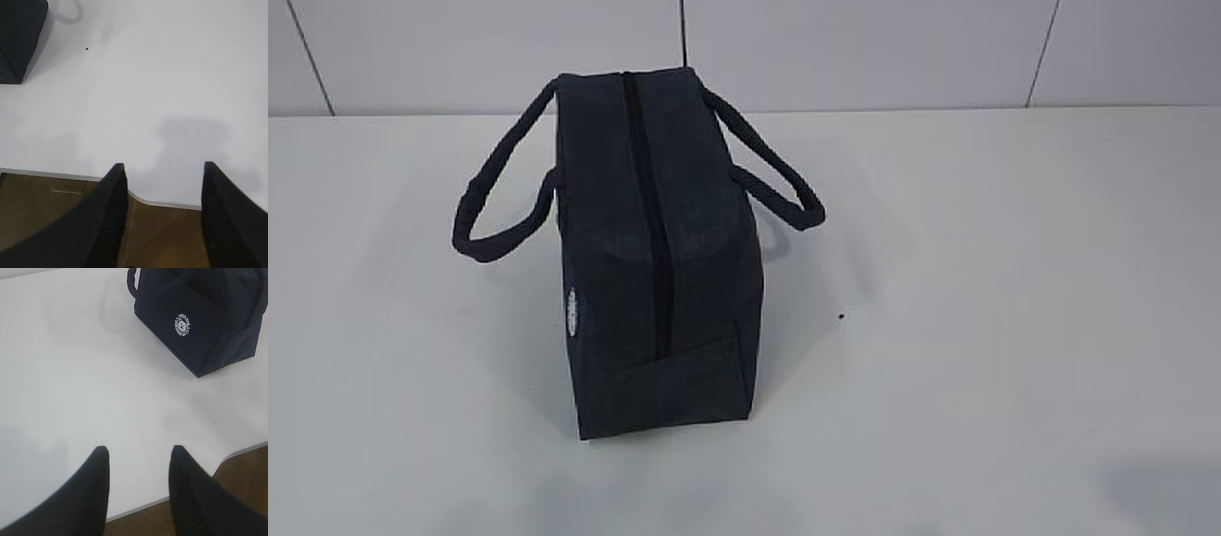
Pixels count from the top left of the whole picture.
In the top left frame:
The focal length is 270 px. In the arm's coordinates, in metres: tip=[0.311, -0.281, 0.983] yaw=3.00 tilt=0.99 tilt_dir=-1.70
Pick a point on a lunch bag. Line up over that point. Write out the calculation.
Lunch bag: pixel (14, 39)
Where the gripper would land: (162, 251)
Offset right in the picture ≈ -0.227 m
Offset up in the picture ≈ 0.302 m
Picture right, in the arm's axes = (cos(yaw), sin(yaw)) = (cos(3.00), sin(3.00)) = (-0.990, 0.141)
Picture up, in the arm's axes = (-sin(yaw), cos(yaw)) = (-0.141, -0.990)
Move = offset right * picture right + offset up * picture up = -0.227 * (-0.990, 0.141) + 0.302 * (-0.141, -0.990) = (0.182, -0.331) m
New position = tip + move = (0.311, -0.281) + (0.182, -0.331) = (0.493, -0.612) m
Length of the move = sqrt(0.182^2 + (-0.331)^2) = 0.378 m
Lined up before moving (within 0.02 m)? 0.378 >= 0.02, so no
